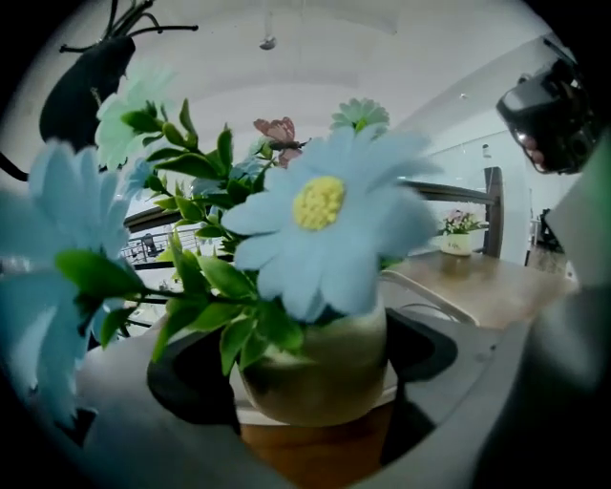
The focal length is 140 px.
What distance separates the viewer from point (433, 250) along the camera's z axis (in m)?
0.466

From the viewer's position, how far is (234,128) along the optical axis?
2.851 metres

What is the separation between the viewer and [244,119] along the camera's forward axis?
2.687 m

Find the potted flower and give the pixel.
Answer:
(321,368)
